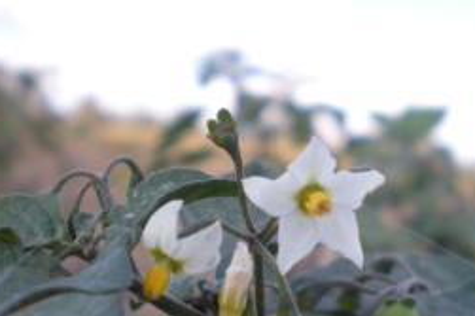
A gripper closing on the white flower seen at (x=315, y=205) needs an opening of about 14 mm.
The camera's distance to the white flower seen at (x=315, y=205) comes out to 130 mm.
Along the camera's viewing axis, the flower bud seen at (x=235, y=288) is 123 mm out.
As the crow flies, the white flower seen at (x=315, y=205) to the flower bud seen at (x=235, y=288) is 14 mm.
